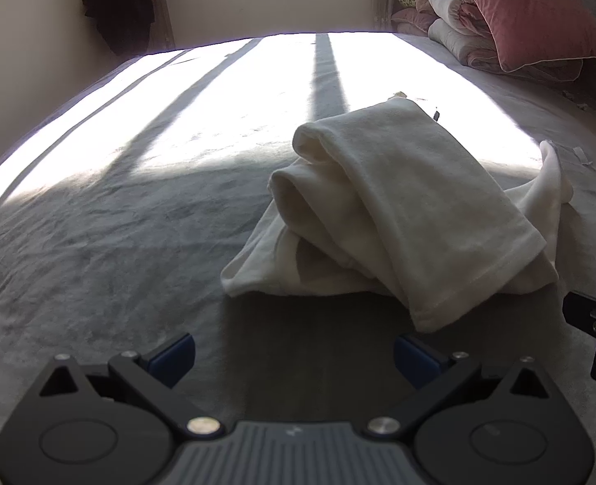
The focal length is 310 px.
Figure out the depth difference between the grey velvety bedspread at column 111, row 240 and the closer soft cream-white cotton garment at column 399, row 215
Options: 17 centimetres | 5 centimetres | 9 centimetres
9 centimetres
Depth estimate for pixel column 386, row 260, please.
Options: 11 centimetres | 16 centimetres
16 centimetres
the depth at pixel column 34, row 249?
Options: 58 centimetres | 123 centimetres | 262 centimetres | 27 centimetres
27 centimetres
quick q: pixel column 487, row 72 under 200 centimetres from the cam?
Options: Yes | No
Yes
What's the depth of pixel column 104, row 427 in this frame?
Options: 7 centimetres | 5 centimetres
5 centimetres
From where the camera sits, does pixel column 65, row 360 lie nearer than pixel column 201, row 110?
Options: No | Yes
Yes
